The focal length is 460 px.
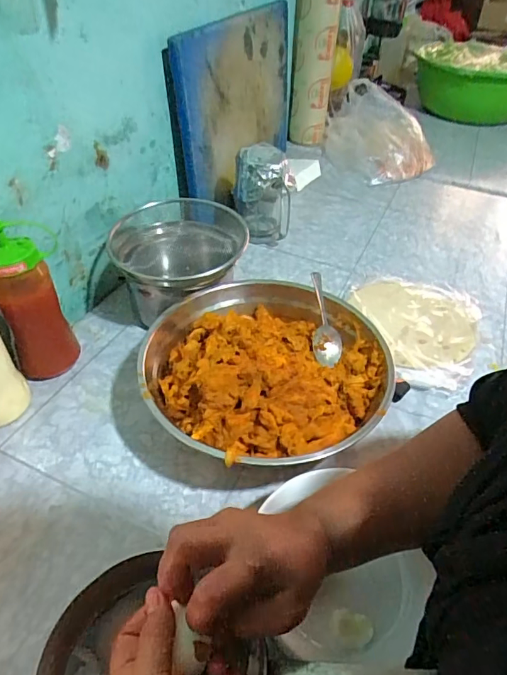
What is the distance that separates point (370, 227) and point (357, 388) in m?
0.51

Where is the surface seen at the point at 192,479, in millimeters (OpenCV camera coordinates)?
(-66, 156, 505)

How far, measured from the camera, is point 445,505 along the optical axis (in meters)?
0.38

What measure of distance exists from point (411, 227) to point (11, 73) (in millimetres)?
730

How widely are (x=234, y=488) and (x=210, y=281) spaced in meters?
0.27

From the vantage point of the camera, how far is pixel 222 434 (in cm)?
47.2

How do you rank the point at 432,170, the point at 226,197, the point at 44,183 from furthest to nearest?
the point at 432,170 → the point at 226,197 → the point at 44,183

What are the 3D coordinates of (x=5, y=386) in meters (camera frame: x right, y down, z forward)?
(-0.280, 0.056, 0.532)

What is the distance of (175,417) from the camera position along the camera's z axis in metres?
0.51

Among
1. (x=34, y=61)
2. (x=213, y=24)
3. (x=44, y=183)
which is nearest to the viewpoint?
(x=34, y=61)

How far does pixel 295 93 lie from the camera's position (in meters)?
1.12

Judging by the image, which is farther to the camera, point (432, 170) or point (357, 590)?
point (432, 170)

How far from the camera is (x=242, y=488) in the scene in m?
0.50

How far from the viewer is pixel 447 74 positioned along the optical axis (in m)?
1.25

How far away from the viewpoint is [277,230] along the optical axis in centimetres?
86.3

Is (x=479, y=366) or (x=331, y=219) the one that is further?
(x=331, y=219)

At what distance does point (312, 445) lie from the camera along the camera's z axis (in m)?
0.48

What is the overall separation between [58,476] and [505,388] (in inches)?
18.15

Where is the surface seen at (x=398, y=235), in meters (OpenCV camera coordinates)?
(0.291, -0.203, 0.899)

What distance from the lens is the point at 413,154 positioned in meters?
1.09

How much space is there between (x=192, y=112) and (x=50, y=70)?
0.28 metres

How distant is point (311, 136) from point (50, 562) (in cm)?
113.3

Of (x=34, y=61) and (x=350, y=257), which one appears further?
(x=350, y=257)
